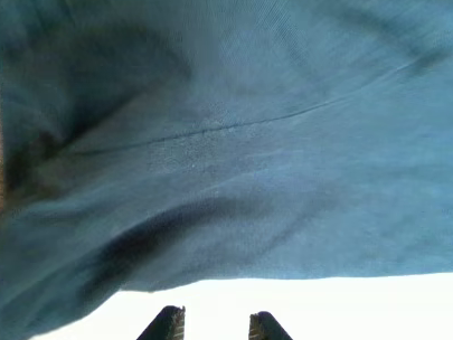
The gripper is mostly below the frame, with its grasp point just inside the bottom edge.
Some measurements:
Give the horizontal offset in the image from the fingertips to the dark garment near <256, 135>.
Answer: 1.6 centimeters right.
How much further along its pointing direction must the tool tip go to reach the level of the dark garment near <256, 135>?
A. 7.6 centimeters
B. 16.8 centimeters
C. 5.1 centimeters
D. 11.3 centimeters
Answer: A. 7.6 centimeters
